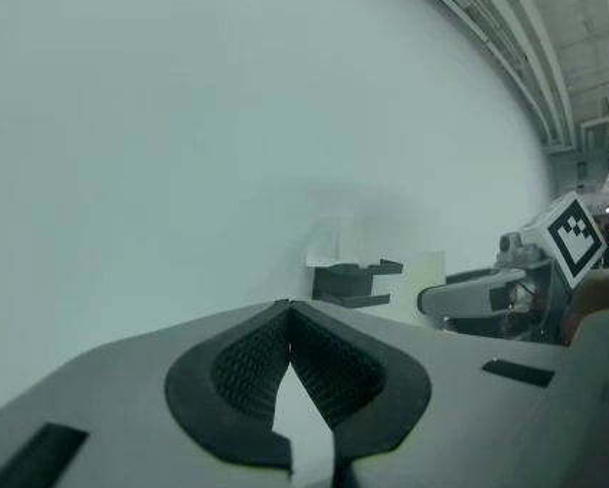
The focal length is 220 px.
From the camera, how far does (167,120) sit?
0.314 metres

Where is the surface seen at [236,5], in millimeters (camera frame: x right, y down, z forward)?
(-159, -584, 322)

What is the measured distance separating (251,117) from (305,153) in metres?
0.140

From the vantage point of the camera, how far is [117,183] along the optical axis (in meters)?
0.292

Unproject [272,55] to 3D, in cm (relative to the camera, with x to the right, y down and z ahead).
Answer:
(-6.7, -43.2, 38.0)

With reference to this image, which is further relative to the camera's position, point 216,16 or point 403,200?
point 403,200

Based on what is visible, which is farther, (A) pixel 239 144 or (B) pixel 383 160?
(B) pixel 383 160

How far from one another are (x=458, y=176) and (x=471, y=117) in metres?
0.405

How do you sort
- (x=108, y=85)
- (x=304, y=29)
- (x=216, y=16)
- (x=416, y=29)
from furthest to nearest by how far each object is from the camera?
(x=416, y=29)
(x=304, y=29)
(x=216, y=16)
(x=108, y=85)

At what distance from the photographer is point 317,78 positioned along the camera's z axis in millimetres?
434

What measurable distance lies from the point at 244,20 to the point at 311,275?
63.0 cm

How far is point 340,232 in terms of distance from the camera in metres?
0.495

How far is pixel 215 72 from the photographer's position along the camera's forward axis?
33.5cm

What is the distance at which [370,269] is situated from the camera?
1.409 ft

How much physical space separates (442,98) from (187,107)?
36.45 inches

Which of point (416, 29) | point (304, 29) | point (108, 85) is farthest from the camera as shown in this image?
point (416, 29)

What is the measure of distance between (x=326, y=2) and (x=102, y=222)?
0.852 meters

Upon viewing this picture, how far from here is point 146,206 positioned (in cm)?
32.1

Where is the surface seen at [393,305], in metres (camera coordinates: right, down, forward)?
(0.241, 0.172, 0.579)

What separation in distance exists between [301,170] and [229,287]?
0.911 feet

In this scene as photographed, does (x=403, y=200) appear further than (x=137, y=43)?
Yes

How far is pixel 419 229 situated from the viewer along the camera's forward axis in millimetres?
619

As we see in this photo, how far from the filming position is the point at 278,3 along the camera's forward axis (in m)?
0.365
